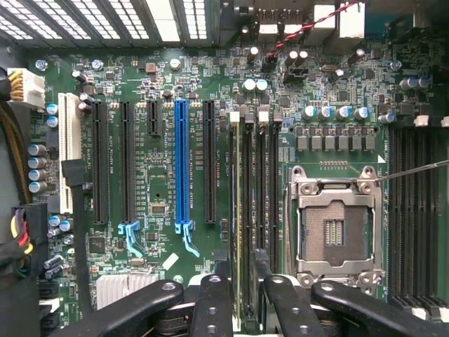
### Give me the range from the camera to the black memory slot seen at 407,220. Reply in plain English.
21.2 centimetres from the camera.

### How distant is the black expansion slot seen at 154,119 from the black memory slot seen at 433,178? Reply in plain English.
It comes to 21.9 centimetres.

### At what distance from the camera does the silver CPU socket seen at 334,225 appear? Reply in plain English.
Close to 21.3 centimetres.

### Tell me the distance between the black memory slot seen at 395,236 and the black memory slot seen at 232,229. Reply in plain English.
Close to 12.7 centimetres.

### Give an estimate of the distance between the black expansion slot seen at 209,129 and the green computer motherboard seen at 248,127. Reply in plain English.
Estimated: 2.9 centimetres.

